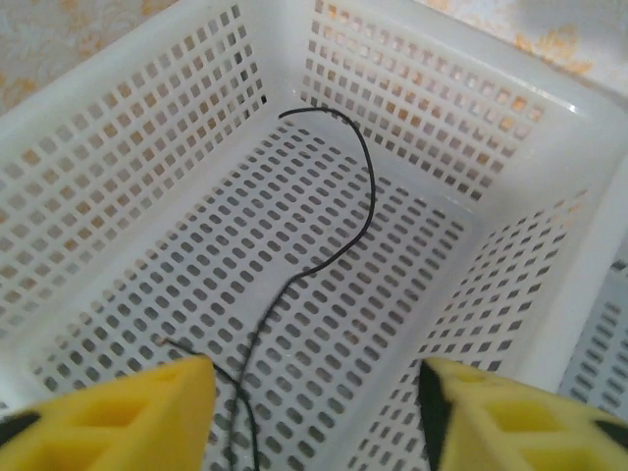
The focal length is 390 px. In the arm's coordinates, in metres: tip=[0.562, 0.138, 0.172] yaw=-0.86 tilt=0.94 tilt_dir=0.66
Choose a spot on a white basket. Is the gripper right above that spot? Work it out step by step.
White basket: at (164, 203)
Where the gripper would land: (299, 414)
Offset right in the image ≈ -0.098 m
Offset up in the image ≈ 0.136 m
Image right, in the arm's axes = (cos(yaw), sin(yaw)) = (cos(-0.86), sin(-0.86)) = (0.652, -0.758)
Image up, in the arm's axes = (-sin(yaw), cos(yaw)) = (0.758, 0.652)
Move = offset right × image right + offset up × image up = -0.098 × (0.652, -0.758) + 0.136 × (0.758, 0.652) = (0.039, 0.163) m
New position = tip + move = (0.562, 0.138) + (0.039, 0.163) = (0.601, 0.301) m
Distance to move = √(0.039² + 0.163²) = 0.168 m
Lined up (within 0.02 m)? 0.168 ≥ 0.02, so no
